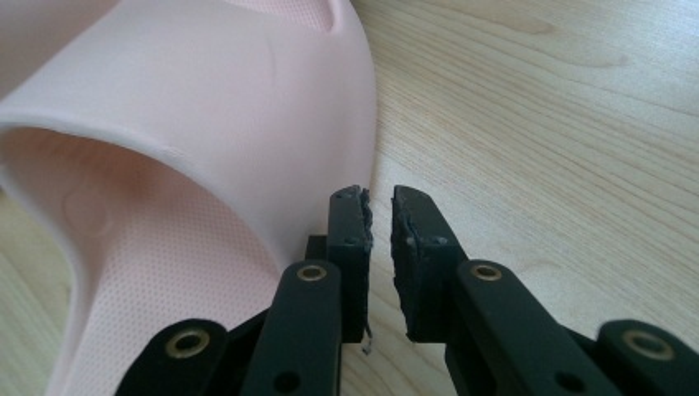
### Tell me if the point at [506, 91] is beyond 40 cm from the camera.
no

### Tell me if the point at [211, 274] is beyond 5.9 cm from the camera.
yes

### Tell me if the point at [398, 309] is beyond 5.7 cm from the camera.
yes

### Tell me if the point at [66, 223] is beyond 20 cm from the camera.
no

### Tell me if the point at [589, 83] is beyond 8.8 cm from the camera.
yes

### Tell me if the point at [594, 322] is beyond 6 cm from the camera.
yes

